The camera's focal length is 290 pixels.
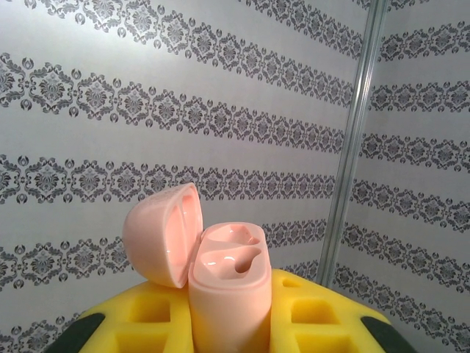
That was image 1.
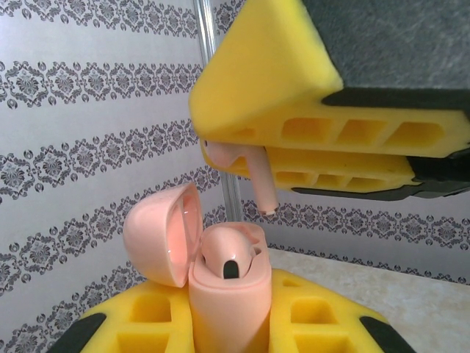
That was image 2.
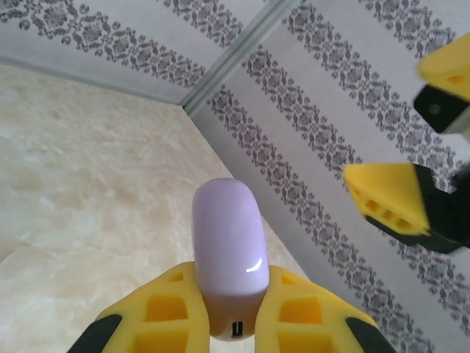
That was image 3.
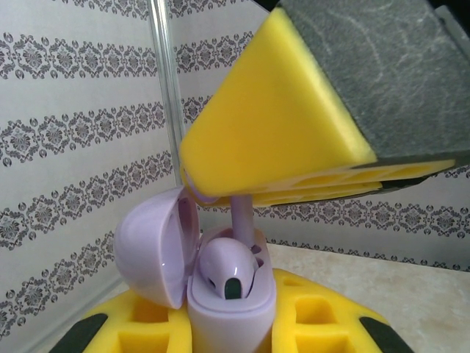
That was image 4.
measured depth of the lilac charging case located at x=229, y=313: 2.3 inches
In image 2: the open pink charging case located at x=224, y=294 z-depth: 2.4 inches
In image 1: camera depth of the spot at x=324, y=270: 35.7 inches
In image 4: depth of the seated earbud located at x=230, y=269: 2.5 inches
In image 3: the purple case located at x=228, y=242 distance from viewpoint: 2.9 inches
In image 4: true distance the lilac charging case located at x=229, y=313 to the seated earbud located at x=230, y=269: 0.4 inches
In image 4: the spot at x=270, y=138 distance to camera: 2.2 inches
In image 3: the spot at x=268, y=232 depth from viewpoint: 24.5 inches
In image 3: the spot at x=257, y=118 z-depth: 28.3 inches
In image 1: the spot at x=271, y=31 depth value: 24.8 inches
